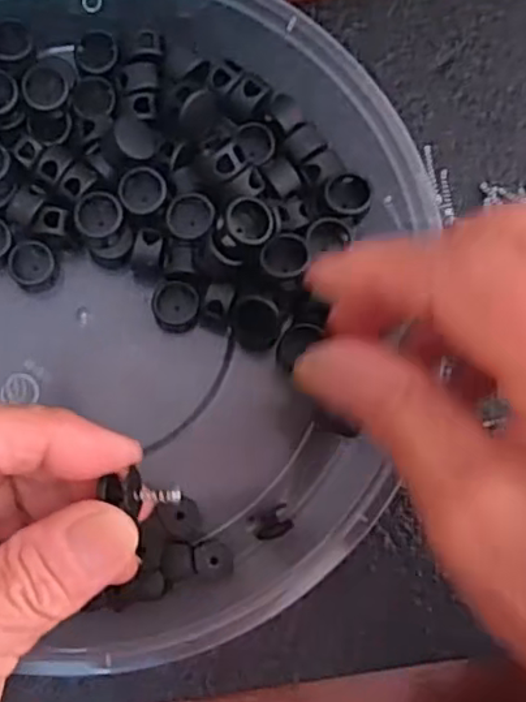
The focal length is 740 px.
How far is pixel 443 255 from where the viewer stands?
0.560ft

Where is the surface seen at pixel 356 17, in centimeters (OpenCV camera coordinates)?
(3.3, -12.6, 30.4)

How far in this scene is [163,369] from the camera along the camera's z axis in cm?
27.2

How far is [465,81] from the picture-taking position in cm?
30.3

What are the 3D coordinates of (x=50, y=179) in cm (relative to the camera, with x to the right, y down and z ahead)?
(-7.7, -6.1, 26.2)

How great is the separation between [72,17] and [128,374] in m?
0.14

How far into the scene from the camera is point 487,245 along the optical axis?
172 mm

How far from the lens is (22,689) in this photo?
0.24 metres

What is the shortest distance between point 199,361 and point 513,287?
133 mm

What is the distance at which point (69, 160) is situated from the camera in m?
0.26

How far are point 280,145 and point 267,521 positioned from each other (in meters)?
0.13

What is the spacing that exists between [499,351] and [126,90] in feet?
0.57

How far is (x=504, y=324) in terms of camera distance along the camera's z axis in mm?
162

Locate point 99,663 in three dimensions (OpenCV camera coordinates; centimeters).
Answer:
(-5.0, 9.5, 21.2)

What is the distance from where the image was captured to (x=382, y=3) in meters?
0.31

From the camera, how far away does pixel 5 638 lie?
0.16 m

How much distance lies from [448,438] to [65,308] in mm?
155
